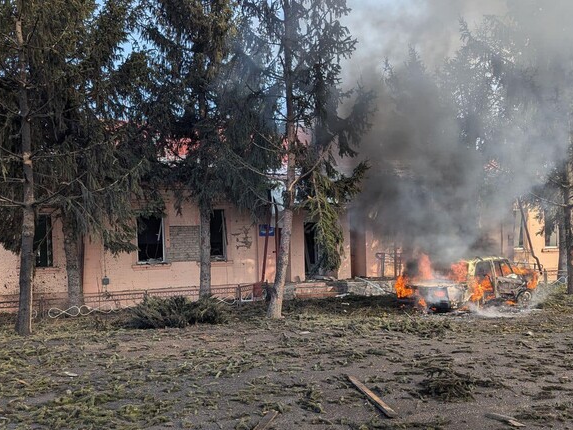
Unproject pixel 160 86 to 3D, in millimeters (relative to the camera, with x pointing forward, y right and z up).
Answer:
(13365, -3330, 3393)

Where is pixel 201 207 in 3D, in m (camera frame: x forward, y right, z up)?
(14.30, -2.39, 0.21)

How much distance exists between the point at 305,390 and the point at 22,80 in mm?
7844

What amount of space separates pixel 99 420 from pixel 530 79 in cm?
1406

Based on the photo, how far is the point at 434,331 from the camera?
33.5 feet

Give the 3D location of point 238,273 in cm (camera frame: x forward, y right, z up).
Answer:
(1706, -161, -195)

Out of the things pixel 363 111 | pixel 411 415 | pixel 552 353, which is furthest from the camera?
pixel 363 111

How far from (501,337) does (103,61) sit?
31.9 ft

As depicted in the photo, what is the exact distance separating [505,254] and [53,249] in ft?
55.9

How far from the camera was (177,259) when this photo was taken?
16243 millimetres

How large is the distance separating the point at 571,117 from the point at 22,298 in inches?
591

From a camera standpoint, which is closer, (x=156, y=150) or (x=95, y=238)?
(x=95, y=238)

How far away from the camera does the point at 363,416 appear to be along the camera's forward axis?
5.36 metres

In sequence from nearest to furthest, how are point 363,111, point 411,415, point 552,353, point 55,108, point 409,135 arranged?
point 411,415 < point 552,353 < point 55,108 < point 363,111 < point 409,135

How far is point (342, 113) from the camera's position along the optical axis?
1408cm

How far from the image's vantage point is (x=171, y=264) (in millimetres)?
16122

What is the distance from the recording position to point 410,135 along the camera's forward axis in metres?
14.7

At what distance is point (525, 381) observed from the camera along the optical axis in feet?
22.0

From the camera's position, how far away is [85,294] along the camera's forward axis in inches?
581

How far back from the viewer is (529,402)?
5840 mm

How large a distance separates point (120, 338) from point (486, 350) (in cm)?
652

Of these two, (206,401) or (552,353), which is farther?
(552,353)

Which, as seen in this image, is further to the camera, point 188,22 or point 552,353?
point 188,22
